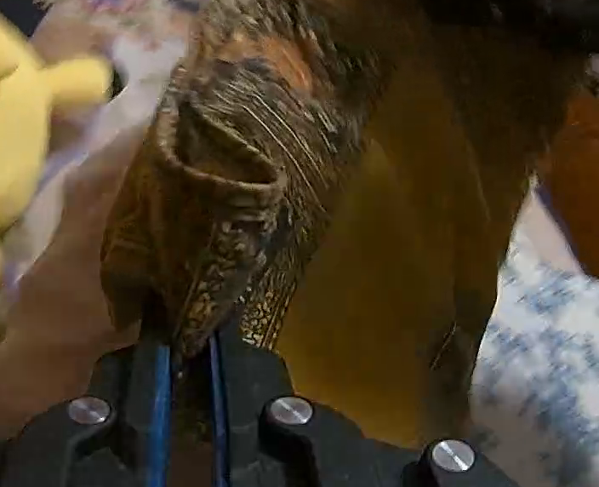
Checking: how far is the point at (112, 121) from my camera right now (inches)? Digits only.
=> 29.2
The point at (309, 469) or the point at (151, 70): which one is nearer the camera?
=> point at (309, 469)
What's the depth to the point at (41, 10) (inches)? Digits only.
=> 34.4
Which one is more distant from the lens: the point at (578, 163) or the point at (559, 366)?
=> point at (578, 163)
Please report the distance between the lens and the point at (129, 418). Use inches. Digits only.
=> 3.0
